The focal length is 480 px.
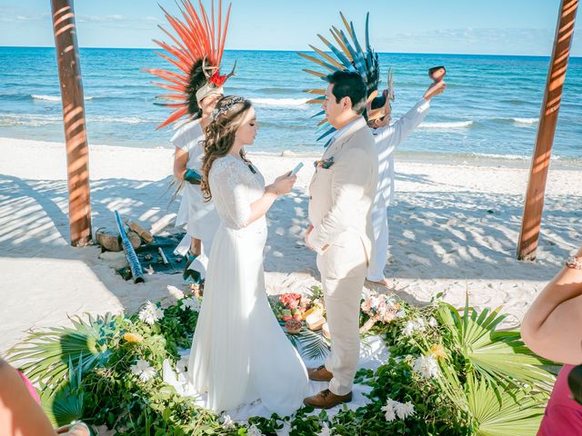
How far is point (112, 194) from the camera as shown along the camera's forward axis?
9086mm

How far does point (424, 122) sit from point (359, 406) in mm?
21847

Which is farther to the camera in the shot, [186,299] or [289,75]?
[289,75]

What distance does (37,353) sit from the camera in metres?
3.53

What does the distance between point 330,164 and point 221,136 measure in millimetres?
720

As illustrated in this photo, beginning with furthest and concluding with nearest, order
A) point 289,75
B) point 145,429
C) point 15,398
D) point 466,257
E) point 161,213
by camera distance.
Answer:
1. point 289,75
2. point 161,213
3. point 466,257
4. point 145,429
5. point 15,398

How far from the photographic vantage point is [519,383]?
11.1 ft

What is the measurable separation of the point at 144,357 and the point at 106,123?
808 inches

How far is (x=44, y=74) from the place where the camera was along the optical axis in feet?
137

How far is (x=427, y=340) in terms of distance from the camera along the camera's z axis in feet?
12.9

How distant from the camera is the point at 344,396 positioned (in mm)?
3434

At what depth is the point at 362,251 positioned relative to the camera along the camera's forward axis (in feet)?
10.3

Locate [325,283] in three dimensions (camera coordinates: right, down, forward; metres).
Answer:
(0.23, 0.44, 3.20)

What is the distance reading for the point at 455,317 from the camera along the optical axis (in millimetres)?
4164

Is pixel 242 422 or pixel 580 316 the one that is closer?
pixel 580 316

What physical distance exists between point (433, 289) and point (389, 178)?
4.57ft

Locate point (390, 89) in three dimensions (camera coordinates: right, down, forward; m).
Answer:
(1.04, -1.34, 5.02)

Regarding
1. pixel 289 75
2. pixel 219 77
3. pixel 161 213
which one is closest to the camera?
pixel 219 77

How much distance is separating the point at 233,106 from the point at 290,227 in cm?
460

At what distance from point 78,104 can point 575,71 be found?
176ft

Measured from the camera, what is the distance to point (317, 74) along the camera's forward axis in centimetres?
448

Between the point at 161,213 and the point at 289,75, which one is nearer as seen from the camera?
the point at 161,213

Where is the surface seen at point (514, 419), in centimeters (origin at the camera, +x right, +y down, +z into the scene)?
(140, 126, 301)
